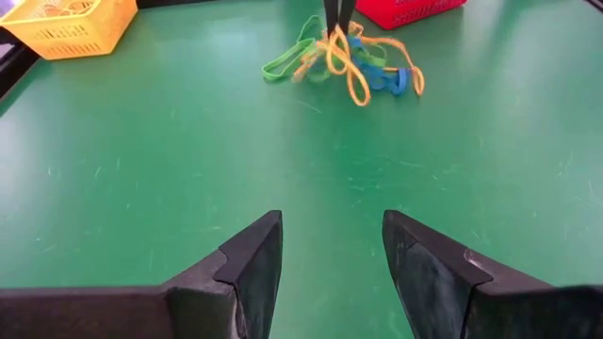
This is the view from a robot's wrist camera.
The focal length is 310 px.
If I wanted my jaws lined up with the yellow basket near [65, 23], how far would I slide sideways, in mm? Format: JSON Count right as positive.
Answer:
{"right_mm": -289}
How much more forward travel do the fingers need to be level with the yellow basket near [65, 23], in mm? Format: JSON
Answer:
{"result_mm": 292}
